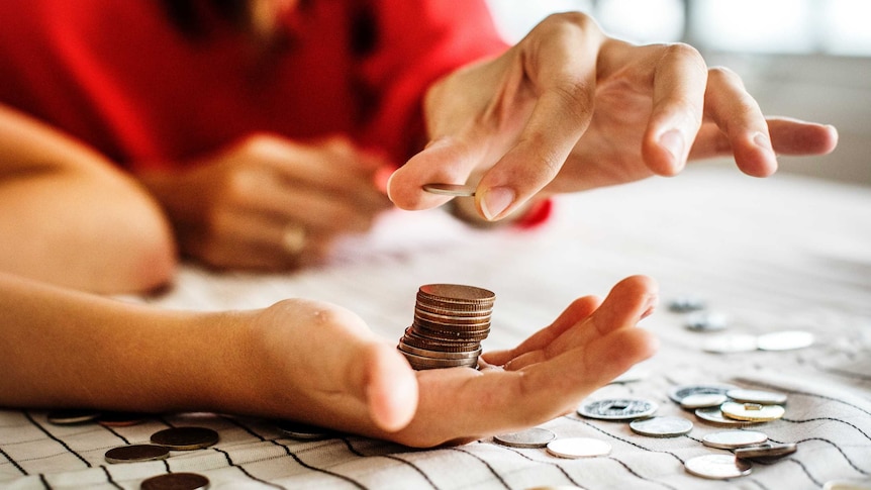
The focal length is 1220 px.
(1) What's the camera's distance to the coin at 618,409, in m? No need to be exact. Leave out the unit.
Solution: 0.41
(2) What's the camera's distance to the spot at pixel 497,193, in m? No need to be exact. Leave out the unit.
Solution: 0.36
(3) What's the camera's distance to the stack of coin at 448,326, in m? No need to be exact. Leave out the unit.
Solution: 0.38
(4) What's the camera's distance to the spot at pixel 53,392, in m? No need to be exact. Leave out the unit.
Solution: 0.40
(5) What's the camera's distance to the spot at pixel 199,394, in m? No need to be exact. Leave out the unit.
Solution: 0.39
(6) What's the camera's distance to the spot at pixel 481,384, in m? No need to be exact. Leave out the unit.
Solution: 0.35
